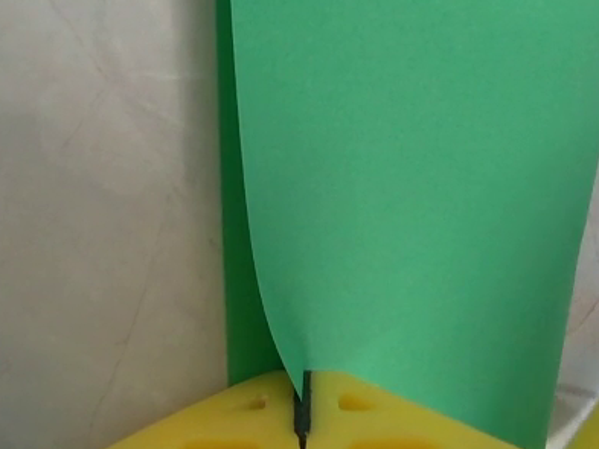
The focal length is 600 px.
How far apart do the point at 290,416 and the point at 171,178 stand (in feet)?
0.107

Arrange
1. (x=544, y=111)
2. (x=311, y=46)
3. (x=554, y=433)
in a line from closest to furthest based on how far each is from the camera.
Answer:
(x=311, y=46), (x=544, y=111), (x=554, y=433)

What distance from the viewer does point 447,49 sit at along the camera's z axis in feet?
0.298

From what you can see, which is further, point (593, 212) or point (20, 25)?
point (593, 212)

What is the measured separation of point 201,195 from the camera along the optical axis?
73mm

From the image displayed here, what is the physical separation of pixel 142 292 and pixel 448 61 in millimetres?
57

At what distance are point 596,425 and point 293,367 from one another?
94 millimetres

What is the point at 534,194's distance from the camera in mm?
121

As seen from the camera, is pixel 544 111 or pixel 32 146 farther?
pixel 544 111

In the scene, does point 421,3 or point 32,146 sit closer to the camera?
point 32,146

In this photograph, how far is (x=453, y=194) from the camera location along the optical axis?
10.4cm

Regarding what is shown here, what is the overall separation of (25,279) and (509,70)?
0.272 ft

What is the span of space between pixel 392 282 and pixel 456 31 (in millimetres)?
42

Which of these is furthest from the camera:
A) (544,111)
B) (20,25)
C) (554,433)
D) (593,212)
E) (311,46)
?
(554,433)

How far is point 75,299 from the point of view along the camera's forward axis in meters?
0.068

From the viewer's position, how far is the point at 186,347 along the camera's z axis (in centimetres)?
8.0

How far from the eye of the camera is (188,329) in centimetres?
7.9

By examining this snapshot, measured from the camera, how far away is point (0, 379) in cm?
6.5

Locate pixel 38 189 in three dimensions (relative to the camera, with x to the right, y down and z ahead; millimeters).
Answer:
(-27, -4, 61)

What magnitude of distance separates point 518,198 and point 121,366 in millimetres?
81

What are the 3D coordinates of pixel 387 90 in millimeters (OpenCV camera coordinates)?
(13, -20, 86)

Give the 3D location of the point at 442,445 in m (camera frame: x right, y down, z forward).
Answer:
(0.016, 0.025, 0.069)

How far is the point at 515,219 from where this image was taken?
0.393ft
